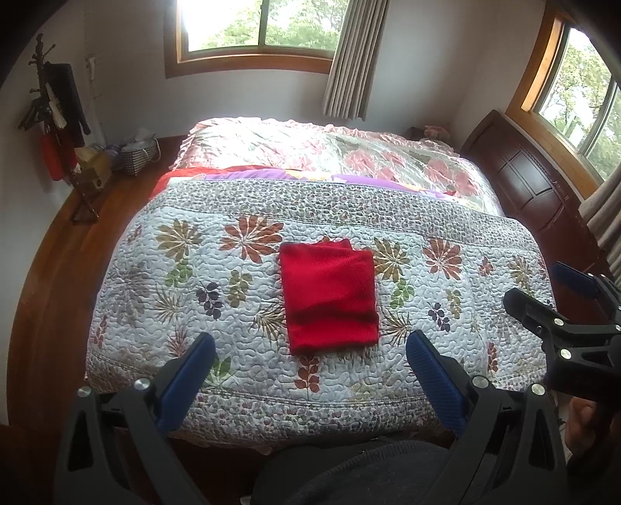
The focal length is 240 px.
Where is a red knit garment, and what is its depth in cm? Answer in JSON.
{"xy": [329, 297], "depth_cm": 54.6}
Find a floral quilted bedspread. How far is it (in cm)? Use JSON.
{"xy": [217, 295], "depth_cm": 53.7}
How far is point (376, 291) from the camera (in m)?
0.605
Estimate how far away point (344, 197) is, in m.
0.725
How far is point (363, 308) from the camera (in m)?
0.547
